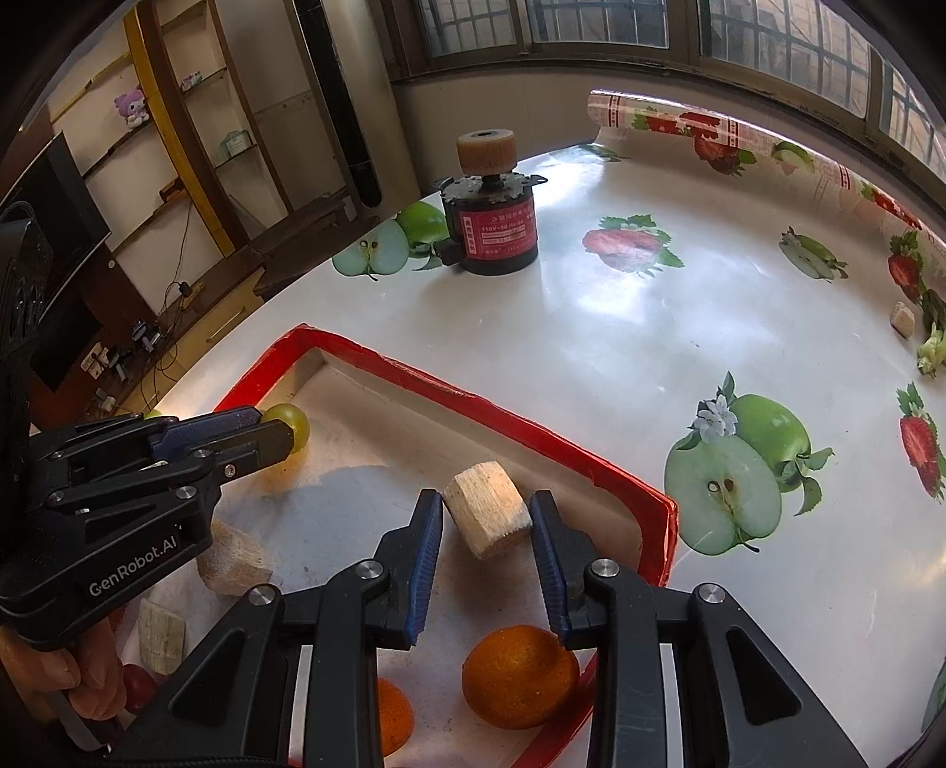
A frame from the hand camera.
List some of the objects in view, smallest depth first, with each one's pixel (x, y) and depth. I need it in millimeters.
orange fruit: [517, 677], 78 mm
round wooden block: [491, 152], 163 mm
red white tray: [384, 430], 166 mm

